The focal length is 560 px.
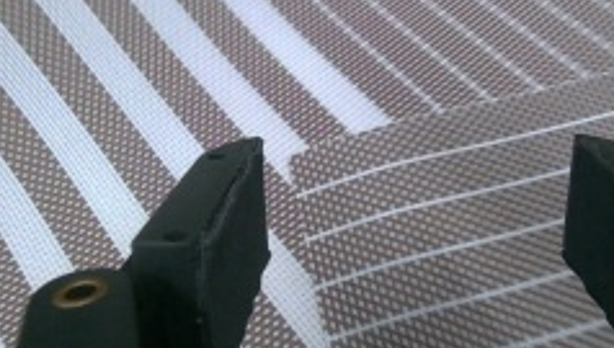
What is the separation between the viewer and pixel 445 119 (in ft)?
0.52

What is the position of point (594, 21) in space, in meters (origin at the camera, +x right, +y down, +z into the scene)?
(0.089, -0.047, 0.162)

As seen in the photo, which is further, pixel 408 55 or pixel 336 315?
pixel 408 55

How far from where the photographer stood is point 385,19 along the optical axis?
17.5cm

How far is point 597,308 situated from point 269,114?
0.10 metres

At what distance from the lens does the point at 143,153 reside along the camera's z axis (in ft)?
0.55

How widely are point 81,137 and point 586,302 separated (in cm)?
14.4

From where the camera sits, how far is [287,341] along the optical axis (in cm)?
14.0

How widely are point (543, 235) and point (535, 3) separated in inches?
3.02

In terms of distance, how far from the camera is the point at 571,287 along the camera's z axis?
128 mm

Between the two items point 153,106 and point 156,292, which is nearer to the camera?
point 156,292

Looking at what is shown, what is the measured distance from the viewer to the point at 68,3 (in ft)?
0.59

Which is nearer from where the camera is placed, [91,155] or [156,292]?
[156,292]

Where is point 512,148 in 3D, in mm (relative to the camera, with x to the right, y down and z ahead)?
(57, -7, 150)

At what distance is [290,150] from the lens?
0.16 meters

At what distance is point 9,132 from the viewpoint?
174 millimetres

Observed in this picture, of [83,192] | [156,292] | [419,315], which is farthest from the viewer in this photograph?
[83,192]

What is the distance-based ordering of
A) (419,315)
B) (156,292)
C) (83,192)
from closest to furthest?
1. (156,292)
2. (419,315)
3. (83,192)

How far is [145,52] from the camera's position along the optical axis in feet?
0.59

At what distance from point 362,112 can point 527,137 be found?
0.05 meters

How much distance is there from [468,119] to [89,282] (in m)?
0.12

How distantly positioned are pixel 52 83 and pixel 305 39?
77 mm

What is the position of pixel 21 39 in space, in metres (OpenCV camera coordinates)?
(-0.086, -0.041, 0.179)
